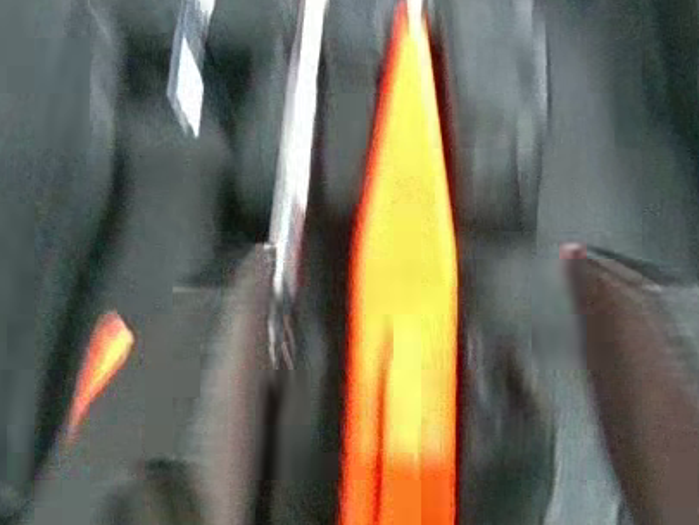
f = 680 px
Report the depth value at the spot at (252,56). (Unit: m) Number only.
0.132
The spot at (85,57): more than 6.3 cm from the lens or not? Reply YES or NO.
YES
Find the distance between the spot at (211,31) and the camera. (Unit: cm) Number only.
13.4
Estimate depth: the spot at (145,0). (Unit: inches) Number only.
5.3
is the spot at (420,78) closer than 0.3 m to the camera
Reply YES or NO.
YES
